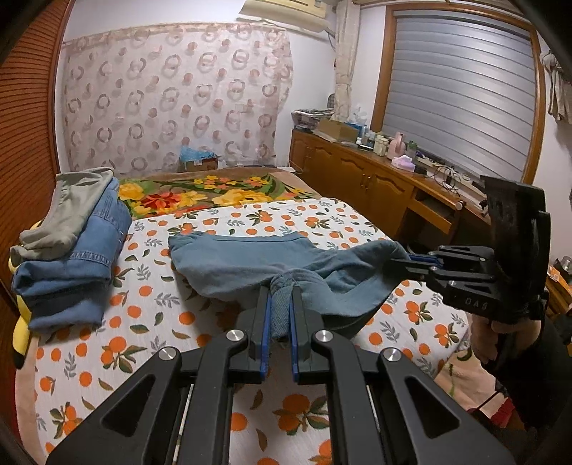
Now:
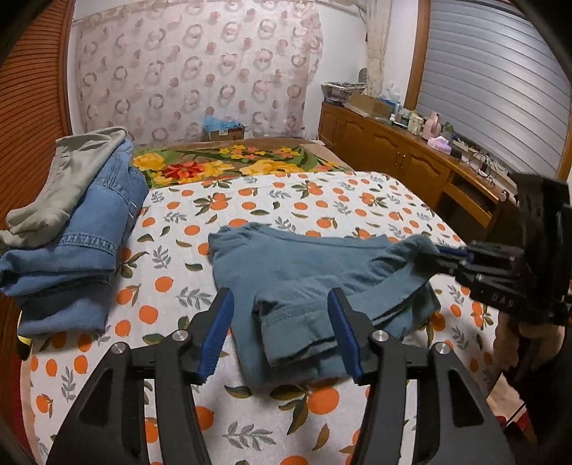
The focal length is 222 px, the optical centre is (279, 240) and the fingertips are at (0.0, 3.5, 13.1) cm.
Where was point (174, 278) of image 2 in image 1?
[153, 287]
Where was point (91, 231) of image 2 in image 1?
[93, 250]
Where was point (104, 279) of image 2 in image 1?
[102, 286]
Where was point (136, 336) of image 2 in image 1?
[125, 327]
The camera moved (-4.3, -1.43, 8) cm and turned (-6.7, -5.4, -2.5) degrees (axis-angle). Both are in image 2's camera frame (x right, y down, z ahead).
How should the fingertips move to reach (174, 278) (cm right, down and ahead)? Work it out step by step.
In image 1: (153, 287)
Lens distortion: too large to triangulate
Estimated depth ~ 21.0 cm
Right of the camera ~ -10.9 cm
Down from the camera ~ 4.0 cm
From the fingertips = (right, down, depth) - fingertips = (-10.9, 4.0, 21.0) - (0.0, 3.5, 13.1) = (-10.9, 0.5, 7.9) cm
Is that point where the fingertips would close? no
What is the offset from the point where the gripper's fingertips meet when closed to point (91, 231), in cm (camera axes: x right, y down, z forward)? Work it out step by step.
In image 1: (93, 250)
Lens distortion: too large to triangulate
Estimated depth ~ 14.6 cm
Right of the camera ~ -17.0 cm
Down from the camera ~ -0.9 cm
From the fingertips = (right, down, depth) - fingertips = (-17.0, -0.9, 14.6) - (0.0, 3.5, 13.1) = (-17.0, -4.4, 1.5) cm
Is that point where the fingertips would close? no
